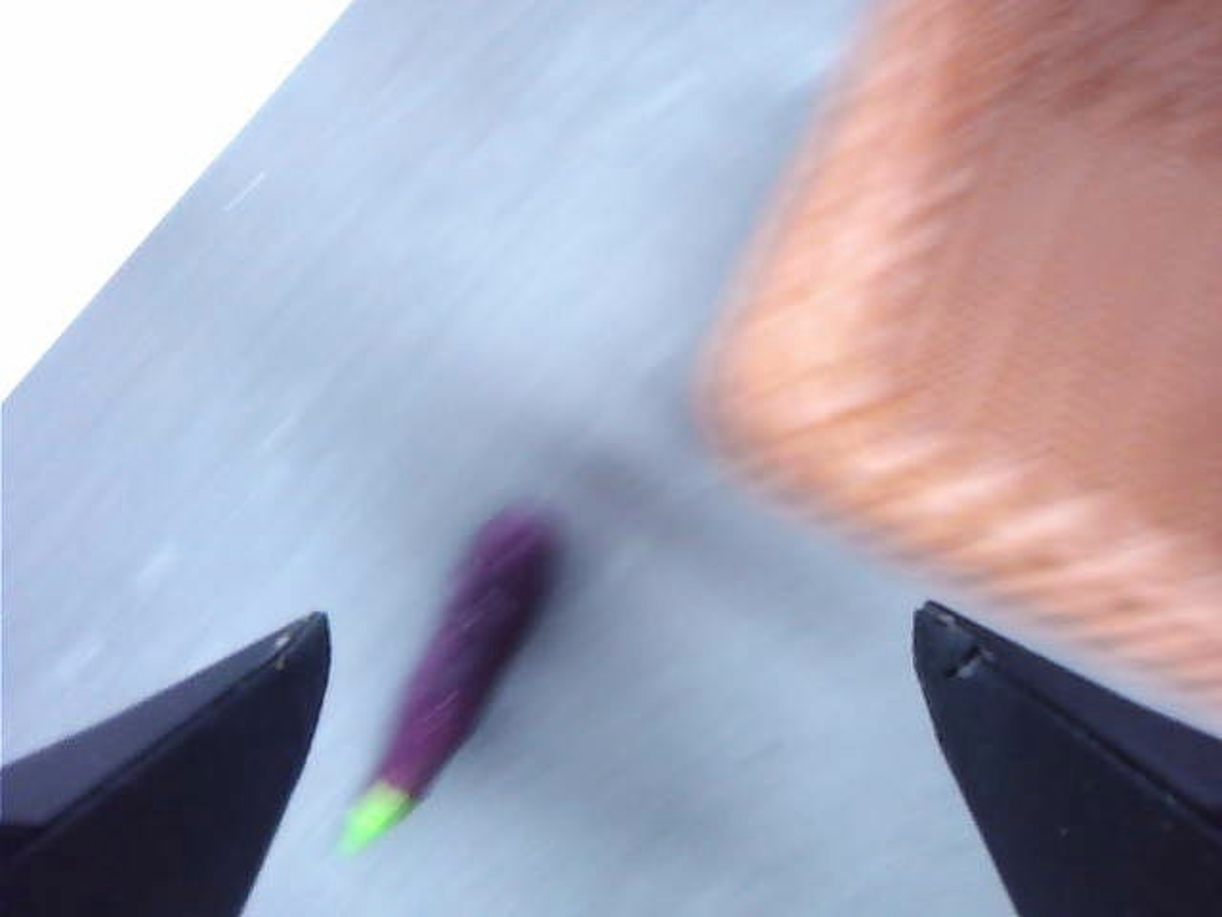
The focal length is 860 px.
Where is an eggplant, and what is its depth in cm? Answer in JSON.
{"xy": [464, 669], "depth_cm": 38.9}
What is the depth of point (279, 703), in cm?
10.5
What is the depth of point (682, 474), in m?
0.425
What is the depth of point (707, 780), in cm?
36.9
